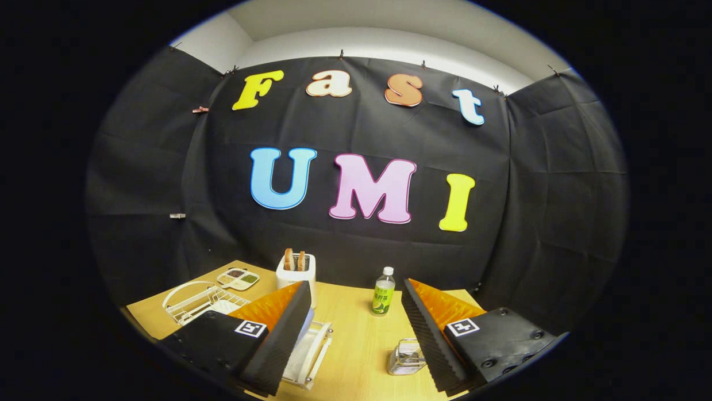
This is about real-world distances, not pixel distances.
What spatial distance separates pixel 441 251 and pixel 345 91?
101.9 cm

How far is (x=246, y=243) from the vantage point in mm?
805

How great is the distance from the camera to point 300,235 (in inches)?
31.13

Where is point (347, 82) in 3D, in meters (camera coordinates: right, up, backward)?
(-0.049, 0.707, -0.799)

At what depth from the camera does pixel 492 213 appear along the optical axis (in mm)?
798

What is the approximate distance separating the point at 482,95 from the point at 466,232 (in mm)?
975

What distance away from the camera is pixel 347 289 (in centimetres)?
71.4

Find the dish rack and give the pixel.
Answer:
(309,351)

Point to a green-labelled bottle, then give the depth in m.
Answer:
[383, 291], 0.499 m

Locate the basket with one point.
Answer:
(407, 356)

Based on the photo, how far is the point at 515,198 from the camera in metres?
0.74

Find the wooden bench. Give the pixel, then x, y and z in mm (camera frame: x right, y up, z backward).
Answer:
(355,342), at (-5, -456, -381)

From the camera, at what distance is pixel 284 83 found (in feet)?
2.58

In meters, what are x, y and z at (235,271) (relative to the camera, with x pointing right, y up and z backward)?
(-0.543, -0.355, -0.657)

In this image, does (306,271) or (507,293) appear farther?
(507,293)

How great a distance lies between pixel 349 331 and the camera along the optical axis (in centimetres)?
43.2

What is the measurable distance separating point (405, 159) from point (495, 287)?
3.051 ft

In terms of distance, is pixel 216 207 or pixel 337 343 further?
pixel 216 207

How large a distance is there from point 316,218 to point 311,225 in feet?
0.15

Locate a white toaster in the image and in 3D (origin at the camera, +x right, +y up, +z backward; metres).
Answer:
(296, 273), at (-0.180, -0.251, -0.509)

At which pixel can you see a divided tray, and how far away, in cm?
(238,278), 60.7 cm

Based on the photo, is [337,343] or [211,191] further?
[211,191]

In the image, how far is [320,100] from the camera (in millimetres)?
792
